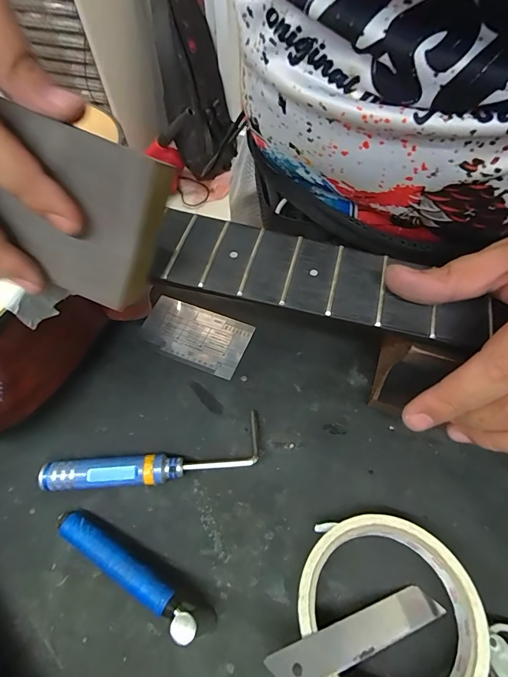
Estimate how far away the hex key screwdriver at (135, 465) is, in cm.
24.5
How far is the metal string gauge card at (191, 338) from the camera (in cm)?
30.4
